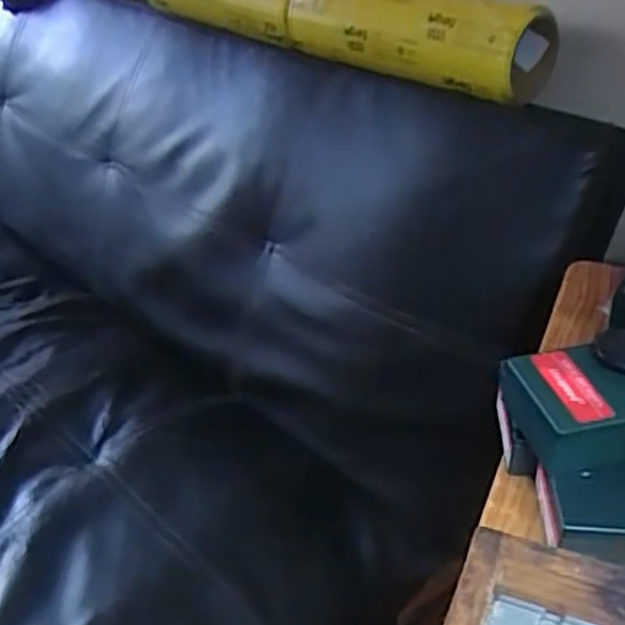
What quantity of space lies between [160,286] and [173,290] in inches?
1.42

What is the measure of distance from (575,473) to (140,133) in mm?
918

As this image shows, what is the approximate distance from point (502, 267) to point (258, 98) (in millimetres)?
436

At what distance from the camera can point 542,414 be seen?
384mm

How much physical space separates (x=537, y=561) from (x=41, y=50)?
4.512 ft

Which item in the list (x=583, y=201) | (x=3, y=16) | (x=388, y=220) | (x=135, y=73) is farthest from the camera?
(x=3, y=16)

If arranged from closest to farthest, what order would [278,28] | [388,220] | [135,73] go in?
[388,220]
[278,28]
[135,73]

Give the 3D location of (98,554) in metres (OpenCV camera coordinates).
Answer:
(-0.222, 0.251, 0.809)

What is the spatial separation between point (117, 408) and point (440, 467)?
1.444ft

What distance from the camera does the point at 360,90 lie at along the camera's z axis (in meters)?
0.93

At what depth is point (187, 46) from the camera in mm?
1115

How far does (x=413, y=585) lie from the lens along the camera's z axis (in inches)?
30.62

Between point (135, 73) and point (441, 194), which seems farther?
point (135, 73)

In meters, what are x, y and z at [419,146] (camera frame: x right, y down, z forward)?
(0.119, -0.185, 0.850)

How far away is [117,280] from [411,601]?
71.2cm

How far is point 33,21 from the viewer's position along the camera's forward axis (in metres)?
1.42

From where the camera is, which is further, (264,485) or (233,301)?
(233,301)

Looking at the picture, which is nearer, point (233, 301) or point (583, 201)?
point (583, 201)

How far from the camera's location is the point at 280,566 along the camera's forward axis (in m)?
0.80

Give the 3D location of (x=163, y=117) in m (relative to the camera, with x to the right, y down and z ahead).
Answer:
(-0.219, -0.288, 1.132)

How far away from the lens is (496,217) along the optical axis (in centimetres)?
75.7

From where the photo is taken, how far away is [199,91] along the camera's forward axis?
1.09 meters

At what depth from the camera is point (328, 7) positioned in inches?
35.80
